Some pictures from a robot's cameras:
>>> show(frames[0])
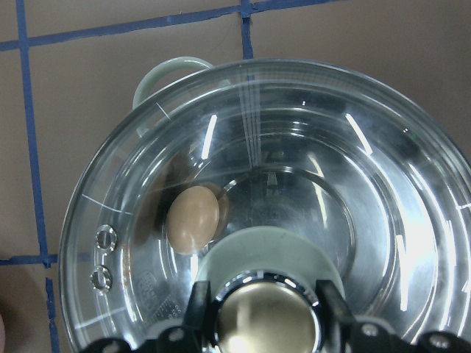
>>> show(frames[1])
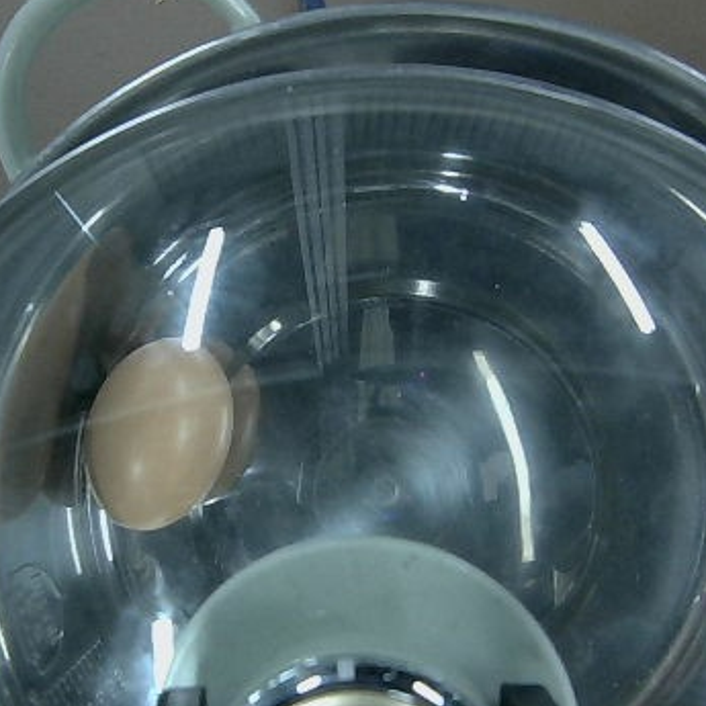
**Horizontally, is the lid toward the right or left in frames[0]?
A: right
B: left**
A

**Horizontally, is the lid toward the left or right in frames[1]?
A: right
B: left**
B

